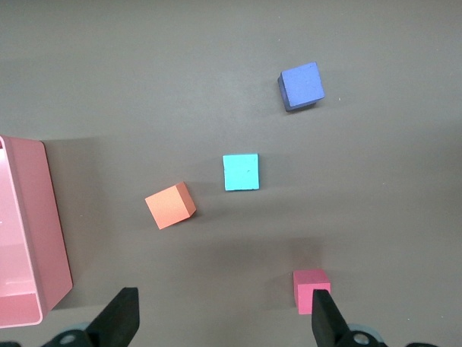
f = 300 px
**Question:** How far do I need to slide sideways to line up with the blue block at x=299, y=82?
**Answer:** 3.8 inches to the right

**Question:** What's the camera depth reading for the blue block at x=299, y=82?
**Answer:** around 18.7 inches

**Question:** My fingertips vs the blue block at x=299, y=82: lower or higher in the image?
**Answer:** lower

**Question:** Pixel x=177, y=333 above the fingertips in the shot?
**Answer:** no

